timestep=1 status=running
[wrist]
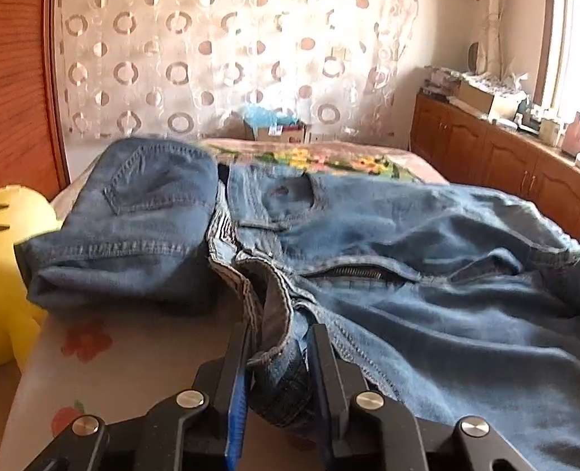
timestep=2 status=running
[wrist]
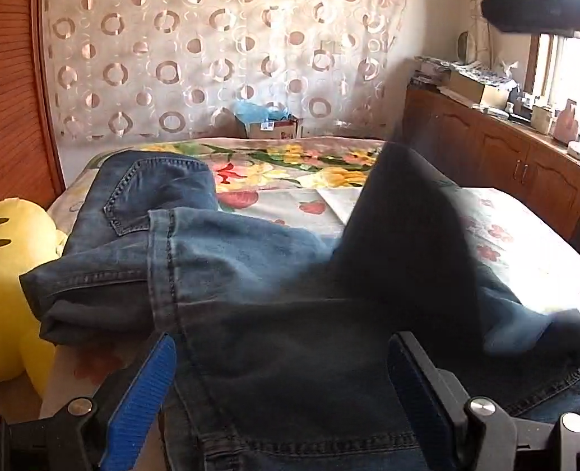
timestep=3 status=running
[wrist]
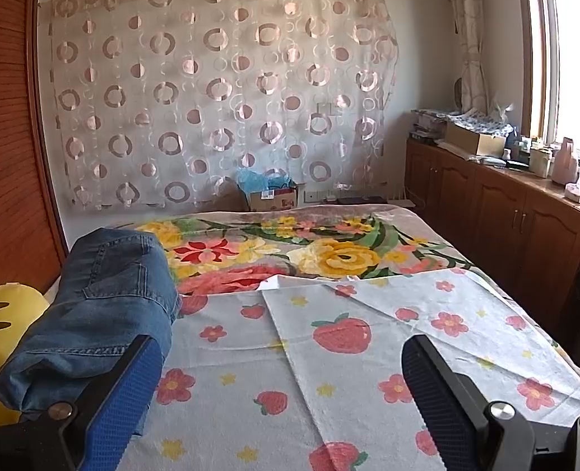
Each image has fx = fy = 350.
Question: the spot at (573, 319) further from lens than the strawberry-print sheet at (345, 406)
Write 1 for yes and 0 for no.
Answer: 1

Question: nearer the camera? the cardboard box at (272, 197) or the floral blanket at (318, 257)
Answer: It looks like the floral blanket is nearer.

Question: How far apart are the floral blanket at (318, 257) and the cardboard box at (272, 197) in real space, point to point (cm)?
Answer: Just about 85.1 centimetres.

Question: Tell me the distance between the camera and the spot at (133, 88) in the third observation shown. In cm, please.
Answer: It's roughly 173.9 centimetres from the lens.

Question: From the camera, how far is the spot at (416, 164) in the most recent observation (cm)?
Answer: The depth is 212.8 centimetres.

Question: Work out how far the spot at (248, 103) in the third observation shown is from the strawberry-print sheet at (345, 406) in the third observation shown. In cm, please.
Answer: Estimated: 190.0 centimetres.

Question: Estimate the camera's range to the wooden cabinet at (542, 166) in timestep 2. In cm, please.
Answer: Roughly 122.0 centimetres from the viewpoint.

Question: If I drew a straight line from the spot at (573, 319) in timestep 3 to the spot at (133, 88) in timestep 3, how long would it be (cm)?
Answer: It's about 251.3 centimetres.

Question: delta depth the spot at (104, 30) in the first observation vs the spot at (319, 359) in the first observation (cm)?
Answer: Estimated 140.1 centimetres.

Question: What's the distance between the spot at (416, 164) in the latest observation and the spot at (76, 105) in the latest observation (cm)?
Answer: About 216.4 centimetres apart.

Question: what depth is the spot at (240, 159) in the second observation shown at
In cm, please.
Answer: About 124.9 centimetres from the camera.

